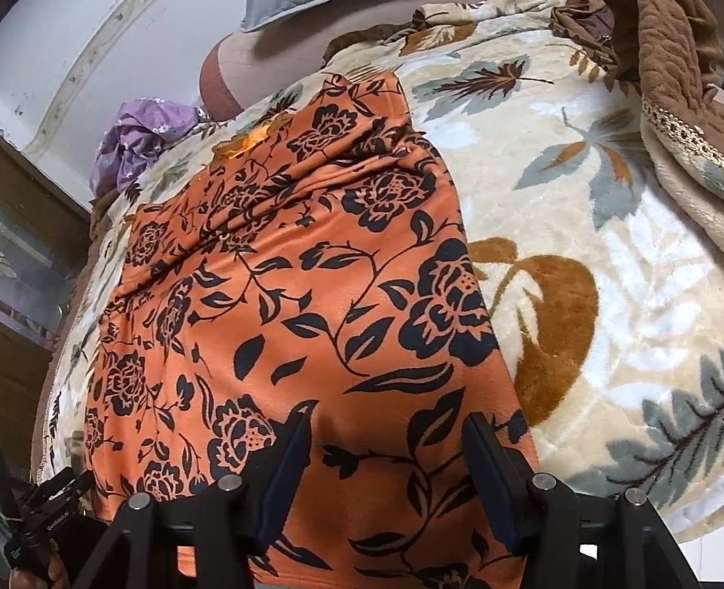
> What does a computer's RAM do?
Temporarily stores data in use
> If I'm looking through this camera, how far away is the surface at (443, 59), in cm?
34.2
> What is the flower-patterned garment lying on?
A cream blanket with a leaf pattern
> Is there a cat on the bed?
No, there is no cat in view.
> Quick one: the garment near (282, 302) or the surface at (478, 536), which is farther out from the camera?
garment near (282, 302)
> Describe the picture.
An orange garment with a black floral print is spread out on a leaf-patterned blanket, with black gripper parts in the foreground and a purple cloth and cushions further back.
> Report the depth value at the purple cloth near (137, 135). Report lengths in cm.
59.5
